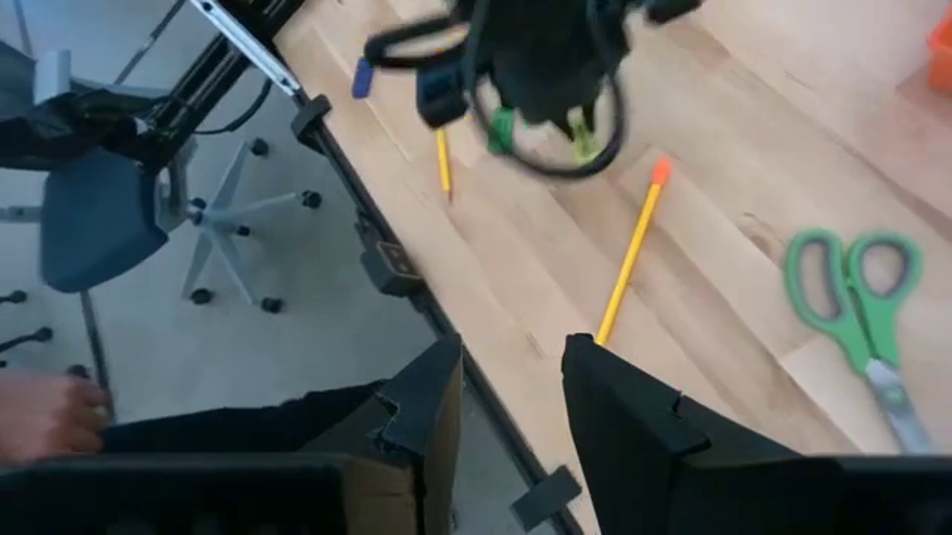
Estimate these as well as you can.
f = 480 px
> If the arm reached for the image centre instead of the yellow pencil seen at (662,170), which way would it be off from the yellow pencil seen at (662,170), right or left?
Left.
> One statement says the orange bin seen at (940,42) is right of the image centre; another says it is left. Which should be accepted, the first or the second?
The first.
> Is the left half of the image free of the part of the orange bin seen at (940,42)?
Yes.
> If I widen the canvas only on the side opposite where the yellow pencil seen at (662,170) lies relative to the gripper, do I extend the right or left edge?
Left.
